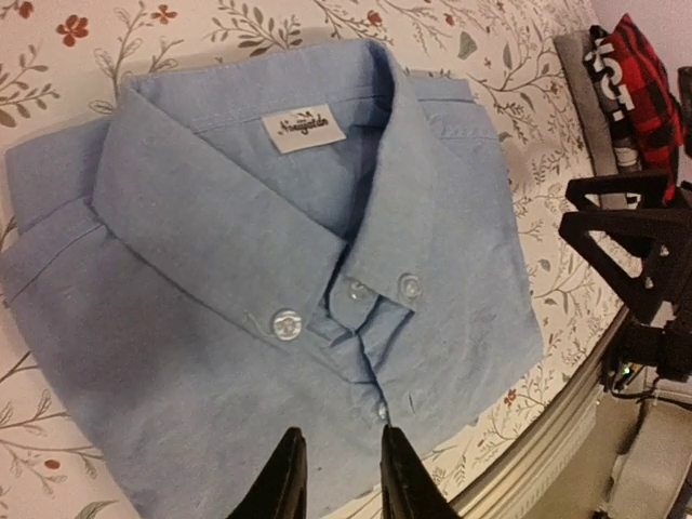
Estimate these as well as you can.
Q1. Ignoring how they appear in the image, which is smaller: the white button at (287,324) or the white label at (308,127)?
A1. white button

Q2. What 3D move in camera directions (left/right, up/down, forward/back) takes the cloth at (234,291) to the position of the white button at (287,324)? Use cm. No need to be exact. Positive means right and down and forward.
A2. [2, 1, 1]

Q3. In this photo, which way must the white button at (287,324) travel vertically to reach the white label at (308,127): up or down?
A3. up

